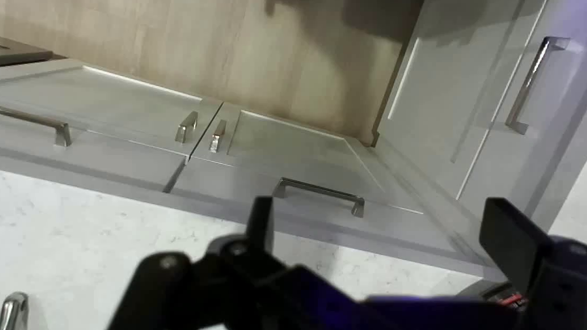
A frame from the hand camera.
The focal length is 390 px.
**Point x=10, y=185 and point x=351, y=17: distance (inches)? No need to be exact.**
44 in

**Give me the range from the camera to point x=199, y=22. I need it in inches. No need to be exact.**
49 in

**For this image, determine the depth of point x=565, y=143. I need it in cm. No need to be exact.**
49 cm

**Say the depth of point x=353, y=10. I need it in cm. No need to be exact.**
126 cm

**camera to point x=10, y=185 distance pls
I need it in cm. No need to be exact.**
41 cm

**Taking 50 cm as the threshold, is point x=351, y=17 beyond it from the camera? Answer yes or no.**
yes

